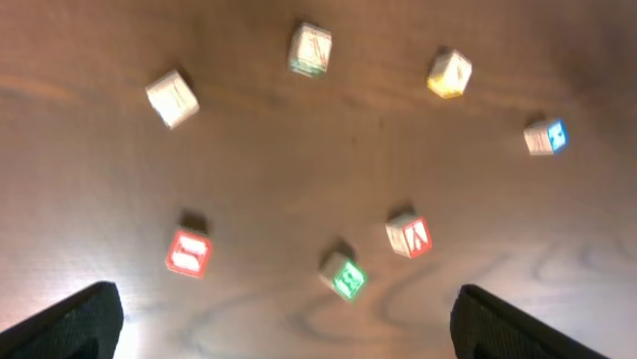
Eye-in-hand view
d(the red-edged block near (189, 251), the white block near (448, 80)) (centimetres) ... 31.4
